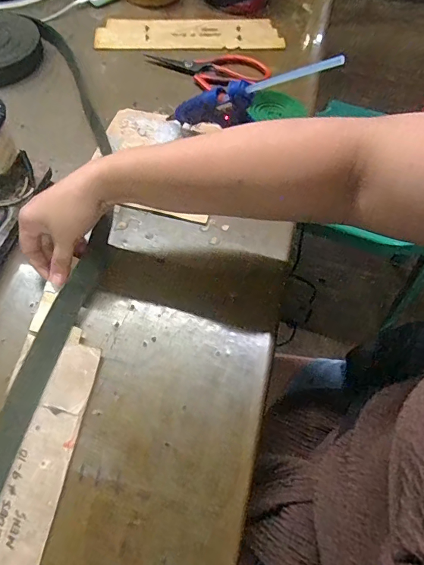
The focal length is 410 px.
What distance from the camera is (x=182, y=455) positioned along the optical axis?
35.8cm

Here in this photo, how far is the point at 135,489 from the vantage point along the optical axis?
1.124 ft

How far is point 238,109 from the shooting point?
1.532 ft

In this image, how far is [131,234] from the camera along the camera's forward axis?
456 millimetres

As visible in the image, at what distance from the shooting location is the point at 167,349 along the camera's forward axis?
0.399 m

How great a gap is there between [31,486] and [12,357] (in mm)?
117

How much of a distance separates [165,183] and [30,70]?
398mm

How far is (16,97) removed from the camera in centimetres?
54.5

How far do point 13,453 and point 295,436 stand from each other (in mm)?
282

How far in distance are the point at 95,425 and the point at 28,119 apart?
41.3 centimetres

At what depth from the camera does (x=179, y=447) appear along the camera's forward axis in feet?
1.185

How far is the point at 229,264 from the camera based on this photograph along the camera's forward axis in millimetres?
458

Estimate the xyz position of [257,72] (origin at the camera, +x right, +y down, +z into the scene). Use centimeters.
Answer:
(6.3, -30.6, 60.3)

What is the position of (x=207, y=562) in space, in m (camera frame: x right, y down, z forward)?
(-0.005, 0.217, 0.325)

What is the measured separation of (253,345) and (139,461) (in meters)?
0.148

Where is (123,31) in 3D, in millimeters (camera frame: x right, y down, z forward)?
(-139, -394, 624)

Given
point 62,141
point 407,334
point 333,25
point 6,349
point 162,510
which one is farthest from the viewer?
point 333,25

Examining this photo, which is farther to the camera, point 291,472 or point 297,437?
point 297,437

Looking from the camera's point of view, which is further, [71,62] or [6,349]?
[71,62]

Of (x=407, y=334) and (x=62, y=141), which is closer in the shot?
(x=407, y=334)

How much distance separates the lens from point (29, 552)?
1.019ft

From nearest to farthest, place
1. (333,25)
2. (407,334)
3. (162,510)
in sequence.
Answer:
1. (162,510)
2. (407,334)
3. (333,25)

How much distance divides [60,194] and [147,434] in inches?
8.87
